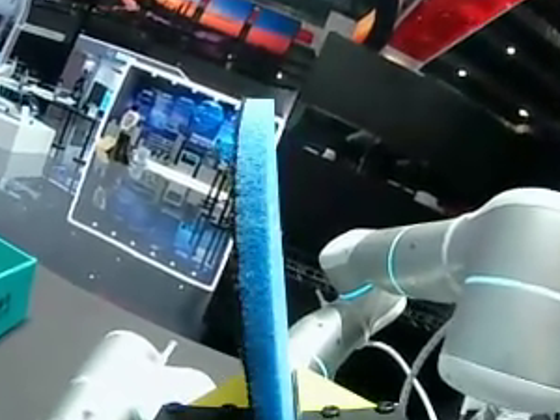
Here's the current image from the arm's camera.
How far does the camera sit from the spot at pixel (512,62)?
I'd estimate 5.17 meters.
Please report the distance between the lens and the spot at pixel (286,174).
Looks like 2.38 meters.
Say whether the spot at pixel (226,68) sits closer to the lens than the spot at pixel (316,81) does. Yes or no?
No.
